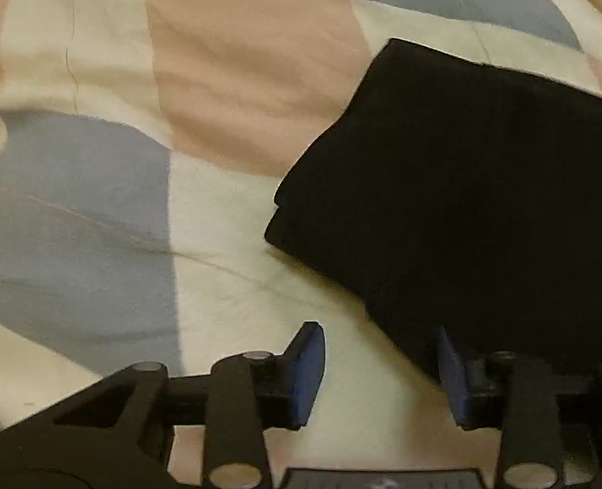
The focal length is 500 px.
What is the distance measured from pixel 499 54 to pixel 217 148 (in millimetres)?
156

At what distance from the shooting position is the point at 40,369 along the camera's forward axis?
0.652 ft

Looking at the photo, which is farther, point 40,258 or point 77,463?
point 40,258

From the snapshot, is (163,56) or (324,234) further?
(163,56)

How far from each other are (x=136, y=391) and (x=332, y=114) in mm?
178

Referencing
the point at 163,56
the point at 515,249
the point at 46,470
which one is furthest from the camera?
the point at 163,56

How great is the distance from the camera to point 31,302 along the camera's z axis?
0.21 m

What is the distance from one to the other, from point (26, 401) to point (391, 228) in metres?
0.18

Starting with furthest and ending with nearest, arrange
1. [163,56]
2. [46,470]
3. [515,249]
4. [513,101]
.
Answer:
[163,56] > [513,101] > [515,249] > [46,470]

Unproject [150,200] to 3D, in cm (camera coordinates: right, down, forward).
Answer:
(-7.0, -1.9, 22.7)

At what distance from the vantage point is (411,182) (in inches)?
7.38

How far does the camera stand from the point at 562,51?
0.24 meters

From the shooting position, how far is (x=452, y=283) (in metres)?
0.17

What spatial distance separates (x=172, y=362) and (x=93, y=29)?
21.8 centimetres

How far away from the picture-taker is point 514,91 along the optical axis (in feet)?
0.68

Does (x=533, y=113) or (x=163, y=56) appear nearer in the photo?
(x=533, y=113)

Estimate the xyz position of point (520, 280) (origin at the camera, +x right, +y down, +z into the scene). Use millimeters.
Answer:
(78, 14, 169)

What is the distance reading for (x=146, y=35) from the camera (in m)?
0.27

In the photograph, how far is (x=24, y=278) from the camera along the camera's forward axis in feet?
0.71

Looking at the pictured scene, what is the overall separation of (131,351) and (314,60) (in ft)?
0.55

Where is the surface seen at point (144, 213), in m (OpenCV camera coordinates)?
(-0.072, -0.013, 0.224)

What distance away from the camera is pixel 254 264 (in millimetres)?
208
